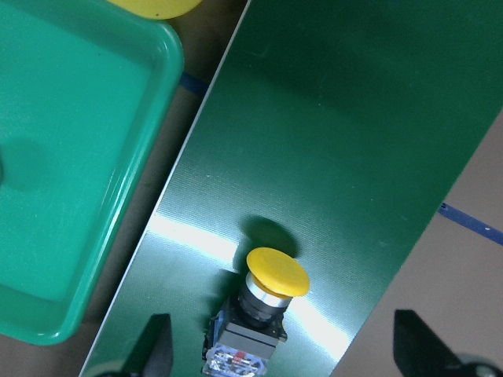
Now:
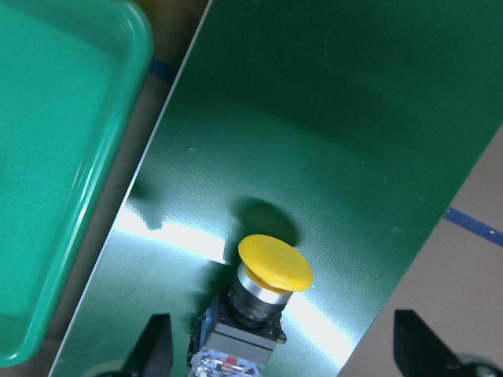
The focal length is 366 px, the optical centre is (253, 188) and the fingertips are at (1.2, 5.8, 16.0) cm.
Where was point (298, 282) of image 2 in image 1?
[297, 289]
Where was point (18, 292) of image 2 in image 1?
[58, 279]
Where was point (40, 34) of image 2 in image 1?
[84, 51]
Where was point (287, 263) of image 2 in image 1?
[287, 273]
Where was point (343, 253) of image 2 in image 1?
[337, 264]
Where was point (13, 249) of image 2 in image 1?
[55, 239]
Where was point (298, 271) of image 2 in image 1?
[297, 279]
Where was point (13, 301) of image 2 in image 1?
[54, 287]
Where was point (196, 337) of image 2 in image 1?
[209, 335]
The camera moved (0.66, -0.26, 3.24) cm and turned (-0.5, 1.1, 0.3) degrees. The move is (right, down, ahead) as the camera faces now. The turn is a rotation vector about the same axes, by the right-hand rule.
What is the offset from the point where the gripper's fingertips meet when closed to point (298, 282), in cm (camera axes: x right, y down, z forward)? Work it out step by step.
Same point in image 1: (297, 289)
Lens distortion: small
Corrected for the turn = (297, 289) rotated by (0.5, -1.1, -0.3) degrees = (290, 285)
Disparity in x = 290 − 298 = -8 px, too small to triangulate
Estimated depth ≈ 16.1 cm
Right of the camera = (x − centre x) × depth / focal length = (298 − 253) × 16.1 / 366 = 2.0 cm
Down from the camera = (y − centre y) × depth / focal length = (282 − 188) × 16.1 / 366 = 4.1 cm
From the fingertips = (right, down, depth) − fingertips = (2.0, 4.1, 16.1) − (1.2, 5.8, 16.0) = (0.8, -1.7, 0.1) cm
Between the fingers? maybe
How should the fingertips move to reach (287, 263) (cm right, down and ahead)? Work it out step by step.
Same point in image 1: (287, 273)
Lens distortion: small
Corrected for the turn = (287, 273) rotated by (0.5, -1.1, -0.3) degrees = (280, 269)
Disparity in x = 280 − 287 = -7 px, too small to triangulate
Estimated depth ≈ 16.7 cm
Right of the camera = (x − centre x) × depth / focal length = (287 − 253) × 16.7 / 366 = 1.6 cm
Down from the camera = (y − centre y) × depth / focal length = (263 − 188) × 16.7 / 366 = 3.4 cm
From the fingertips = (right, down, depth) − fingertips = (1.6, 3.4, 16.7) − (1.2, 5.8, 16.0) = (0.4, -2.4, 0.7) cm
Between the fingers? no
